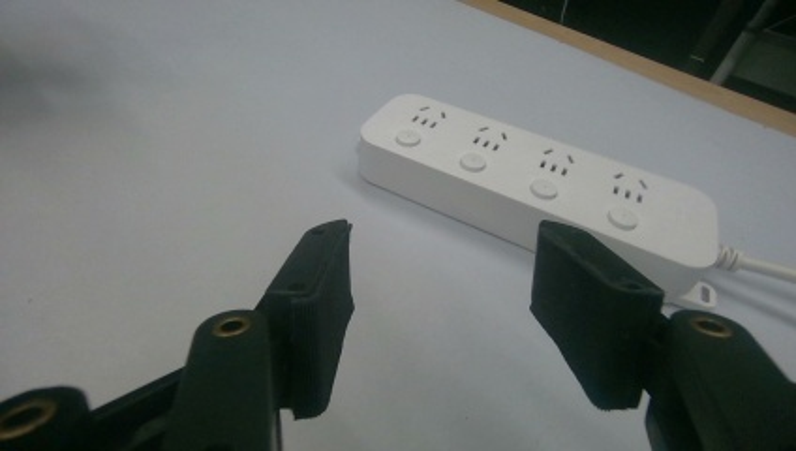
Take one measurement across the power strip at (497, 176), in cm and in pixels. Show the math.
Actual size ≈ 19.8 cm
Opposite edges: (362, 126), (716, 257)
Apparent size = sqrt((716 - 362)^2 + (257 - 126)^2) = 377 px
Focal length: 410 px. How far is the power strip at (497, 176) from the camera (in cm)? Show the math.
Distance = focal length * actual size / apparent size = 410 * 19.8 / 377 = 21.5 cm
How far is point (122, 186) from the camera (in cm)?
24.3
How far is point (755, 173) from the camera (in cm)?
29.8
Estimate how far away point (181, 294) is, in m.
0.20
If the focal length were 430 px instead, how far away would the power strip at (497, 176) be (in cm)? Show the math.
Distance = focal length * actual size / apparent size = 430 * 19.8 / 377 = 22.6 cm
